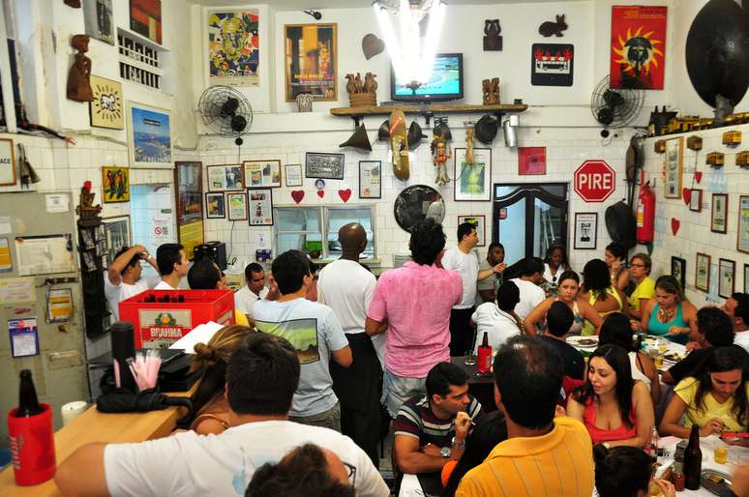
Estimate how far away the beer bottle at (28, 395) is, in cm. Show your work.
Edges: (28, 368), (26, 417)
Physical span ~ 12.8 cm
Span in the image = sqrt((28 - 26)**2 + (417 - 368)**2) = 49 px
Focal length ~ 590 px
Depth = focal length * physical span / span in the image = 590 * 12.8 / 49 = 154.1 cm
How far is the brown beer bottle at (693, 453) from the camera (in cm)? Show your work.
Edges: (695, 424), (690, 490)
Physical span ~ 34.0 cm
Span in the image = sqrt((695 - 690)**2 + (490 - 424)**2) = 66 px
Depth = focal length * physical span / span in the image = 590 * 34.0 / 66 = 303.9 cm
